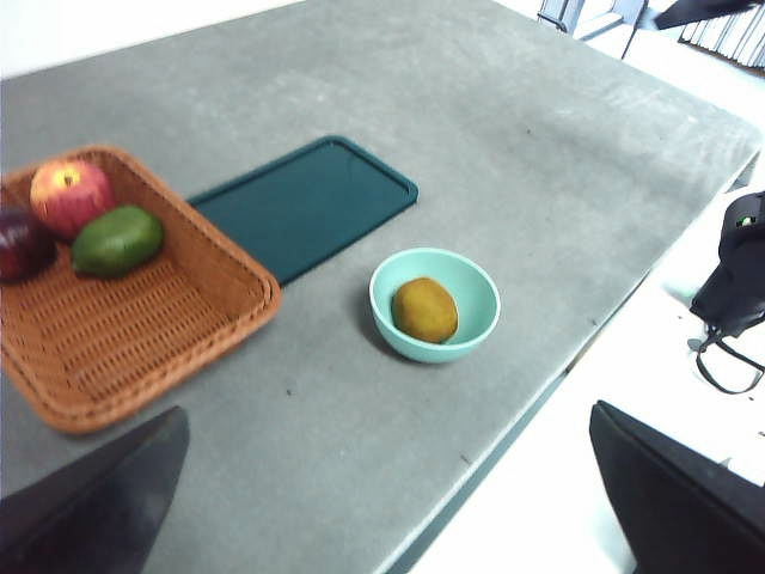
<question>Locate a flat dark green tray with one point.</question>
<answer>(305, 203)</answer>
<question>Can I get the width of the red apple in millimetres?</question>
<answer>69</answer>
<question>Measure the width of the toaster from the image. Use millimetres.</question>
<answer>No toaster in this image</answer>
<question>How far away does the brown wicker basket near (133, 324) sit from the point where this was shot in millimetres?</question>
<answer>484</answer>
